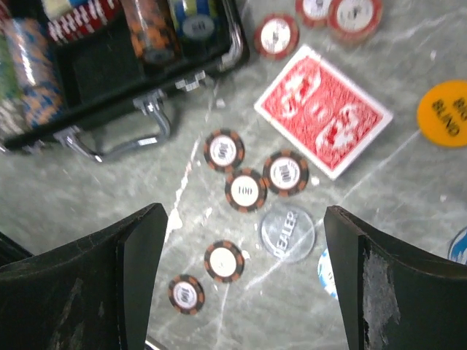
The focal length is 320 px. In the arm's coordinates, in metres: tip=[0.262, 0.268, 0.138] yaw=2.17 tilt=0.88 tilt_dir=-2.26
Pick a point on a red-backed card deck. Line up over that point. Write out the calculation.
Red-backed card deck: pixel (318, 109)
Where the gripper would land: (299, 190)
Error right in the image ≈ 0.018 m
Error up in the image ≈ 0.066 m
Image right, in the arm's axes = (cos(yaw), sin(yaw)) = (cos(2.17), sin(2.17)) = (-0.564, 0.826)
Image up, in the arm's axes = (-sin(yaw), cos(yaw)) = (-0.826, -0.564)
Move = error right × image right + error up × image up = 0.018 × (-0.564, 0.826) + 0.066 × (-0.826, -0.564) = (-0.065, -0.022) m
Target = tip + move = (0.262, 0.268) + (-0.065, -0.022) = (0.197, 0.246) m
Distance to move = √((-0.065)² + (-0.022)²) = 0.069 m
Lined up already (within 0.02 m)? 0.069 ≥ 0.02, so no
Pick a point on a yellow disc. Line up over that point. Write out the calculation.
Yellow disc: pixel (456, 109)
Where the gripper would land: (299, 190)
Error right in the image ≈ 0.117 m
Error up in the image ≈ 0.063 m
Image right, in the arm's axes = (cos(yaw), sin(yaw)) = (cos(2.17), sin(2.17)) = (-0.564, 0.826)
Image up, in the arm's axes = (-sin(yaw), cos(yaw)) = (-0.826, -0.564)
Move = error right × image right + error up × image up = 0.117 × (-0.564, 0.826) + 0.063 × (-0.826, -0.564) = (-0.118, 0.061) m
Target = tip + move = (0.262, 0.268) + (-0.118, 0.061) = (0.144, 0.329) m
Distance to move = √((-0.118)² + 0.061²) = 0.133 m
Lined up already (within 0.02 m)? 0.133 ≥ 0.02, so no
